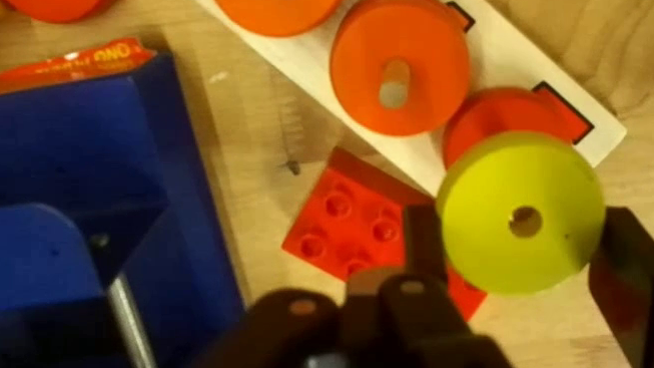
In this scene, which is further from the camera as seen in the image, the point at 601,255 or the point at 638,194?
the point at 638,194

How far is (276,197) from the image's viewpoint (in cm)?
24.6

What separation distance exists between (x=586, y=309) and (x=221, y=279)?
0.124 metres

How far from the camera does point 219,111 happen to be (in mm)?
236

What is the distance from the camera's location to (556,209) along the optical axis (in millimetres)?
154

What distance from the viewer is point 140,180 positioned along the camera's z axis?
0.212 metres

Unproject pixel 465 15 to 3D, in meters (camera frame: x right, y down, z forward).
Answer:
(0.039, -0.048, 0.205)

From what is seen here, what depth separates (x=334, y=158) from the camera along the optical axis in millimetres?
226

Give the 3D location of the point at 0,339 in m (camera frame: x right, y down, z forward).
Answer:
(-0.113, 0.054, 0.269)

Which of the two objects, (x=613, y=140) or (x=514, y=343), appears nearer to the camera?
(x=613, y=140)

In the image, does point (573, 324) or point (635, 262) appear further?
point (573, 324)

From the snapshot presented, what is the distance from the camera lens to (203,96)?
23.5cm

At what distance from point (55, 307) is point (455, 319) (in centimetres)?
18.4

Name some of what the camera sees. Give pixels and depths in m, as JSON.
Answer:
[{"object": "red toy brick", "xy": [345, 218], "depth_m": 0.224}, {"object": "blue tool rack", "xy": [163, 123], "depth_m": 0.216}, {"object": "wooden board", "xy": [514, 62], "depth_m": 0.208}, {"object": "round yellow block", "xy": [505, 254], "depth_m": 0.158}, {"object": "round red block", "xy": [500, 112], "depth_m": 0.202}]

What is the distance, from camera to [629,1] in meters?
0.206

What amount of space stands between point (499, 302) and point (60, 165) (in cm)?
14.6

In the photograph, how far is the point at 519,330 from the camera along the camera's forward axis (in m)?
0.254

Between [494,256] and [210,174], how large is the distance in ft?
0.380
